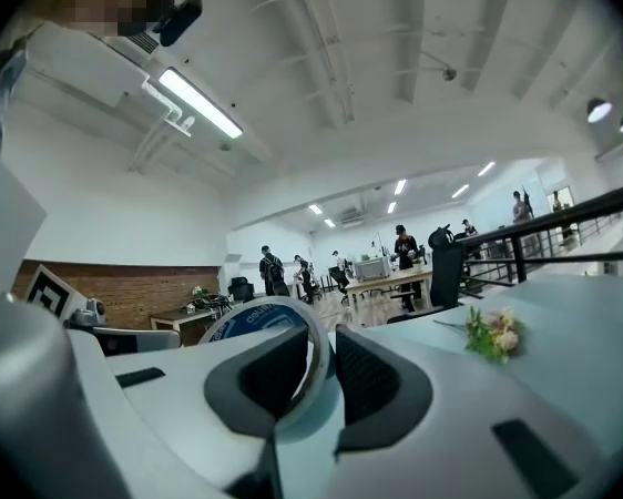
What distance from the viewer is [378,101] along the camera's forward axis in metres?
2.173

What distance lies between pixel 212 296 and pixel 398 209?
505.8 cm

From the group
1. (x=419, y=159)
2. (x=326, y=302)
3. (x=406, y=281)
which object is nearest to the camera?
(x=406, y=281)

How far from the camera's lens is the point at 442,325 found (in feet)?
1.405

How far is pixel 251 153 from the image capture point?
2.631 meters

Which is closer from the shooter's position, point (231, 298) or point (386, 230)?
point (231, 298)

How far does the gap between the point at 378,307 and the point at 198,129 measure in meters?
4.407

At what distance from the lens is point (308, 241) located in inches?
245.39

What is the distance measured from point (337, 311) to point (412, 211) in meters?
3.631

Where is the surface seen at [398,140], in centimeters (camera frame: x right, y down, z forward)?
(138.1, -175.4, 219.8)

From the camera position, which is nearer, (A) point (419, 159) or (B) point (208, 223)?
(A) point (419, 159)

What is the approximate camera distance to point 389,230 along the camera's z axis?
192.71 inches

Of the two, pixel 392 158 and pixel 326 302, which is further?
pixel 326 302

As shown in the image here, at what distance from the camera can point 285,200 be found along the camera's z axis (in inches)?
109.71

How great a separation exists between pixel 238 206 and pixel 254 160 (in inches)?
38.69

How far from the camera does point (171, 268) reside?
219.3 cm

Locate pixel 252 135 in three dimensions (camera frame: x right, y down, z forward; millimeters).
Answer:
(-963, -1802, 2299)

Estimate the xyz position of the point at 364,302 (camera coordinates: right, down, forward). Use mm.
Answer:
(1268, 1286, 3863)

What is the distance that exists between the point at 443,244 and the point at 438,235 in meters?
0.094

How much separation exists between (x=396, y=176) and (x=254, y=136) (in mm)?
2320

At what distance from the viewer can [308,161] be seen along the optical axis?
268.3 centimetres

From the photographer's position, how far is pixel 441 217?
4243mm

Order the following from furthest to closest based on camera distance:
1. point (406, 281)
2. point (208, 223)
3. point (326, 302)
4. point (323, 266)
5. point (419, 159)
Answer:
point (323, 266) > point (326, 302) > point (208, 223) > point (419, 159) > point (406, 281)
